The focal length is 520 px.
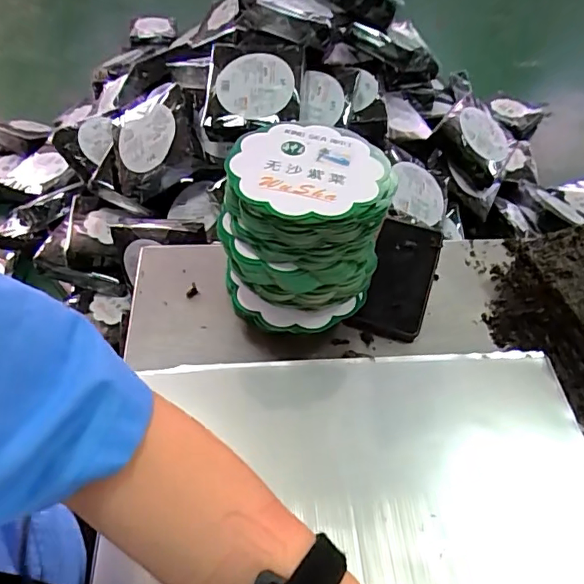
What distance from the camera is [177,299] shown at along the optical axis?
56.2cm

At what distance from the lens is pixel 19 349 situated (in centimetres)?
23.1

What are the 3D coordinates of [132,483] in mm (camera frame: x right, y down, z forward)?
(-80, 96, 261)

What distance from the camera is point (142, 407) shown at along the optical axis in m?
0.272

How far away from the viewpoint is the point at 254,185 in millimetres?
434

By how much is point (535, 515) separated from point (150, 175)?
894 millimetres

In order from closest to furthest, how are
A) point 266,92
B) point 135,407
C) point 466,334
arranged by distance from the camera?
1. point 135,407
2. point 466,334
3. point 266,92

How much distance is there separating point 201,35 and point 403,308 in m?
0.985

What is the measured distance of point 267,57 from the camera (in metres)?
0.981

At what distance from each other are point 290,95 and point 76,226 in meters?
0.534

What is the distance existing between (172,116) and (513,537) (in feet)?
2.973

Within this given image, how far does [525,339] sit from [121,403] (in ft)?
1.371

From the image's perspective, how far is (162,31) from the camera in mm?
1976

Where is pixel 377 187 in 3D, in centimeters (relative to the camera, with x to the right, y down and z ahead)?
(7.2, -8.9, 43.9)

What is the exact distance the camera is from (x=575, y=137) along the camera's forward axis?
166.9 cm

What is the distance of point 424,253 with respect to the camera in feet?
1.966

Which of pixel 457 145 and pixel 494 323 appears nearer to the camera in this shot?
pixel 494 323

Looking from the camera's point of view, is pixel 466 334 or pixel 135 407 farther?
pixel 466 334

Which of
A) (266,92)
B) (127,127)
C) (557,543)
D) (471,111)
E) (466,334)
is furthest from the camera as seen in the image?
(471,111)

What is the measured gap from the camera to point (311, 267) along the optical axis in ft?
1.447

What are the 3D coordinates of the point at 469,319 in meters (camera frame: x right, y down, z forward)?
(0.193, 0.029, 0.565)

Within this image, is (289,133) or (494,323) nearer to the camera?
(289,133)

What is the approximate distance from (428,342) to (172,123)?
727 mm
